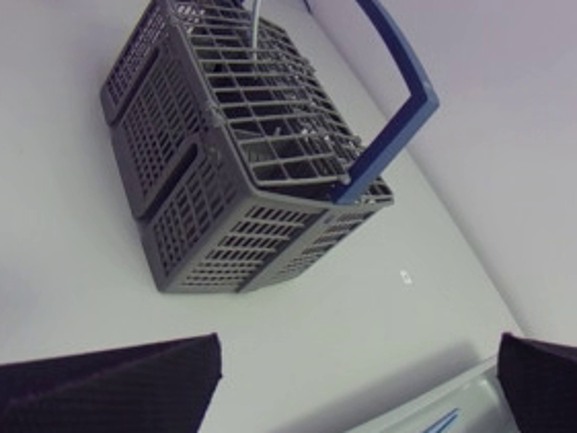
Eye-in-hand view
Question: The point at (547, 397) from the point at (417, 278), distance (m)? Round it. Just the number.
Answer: 0.50

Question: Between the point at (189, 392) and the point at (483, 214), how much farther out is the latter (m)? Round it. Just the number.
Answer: 0.66

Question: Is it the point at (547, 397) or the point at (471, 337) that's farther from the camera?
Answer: point at (471, 337)

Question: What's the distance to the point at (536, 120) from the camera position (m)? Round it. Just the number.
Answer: 0.68

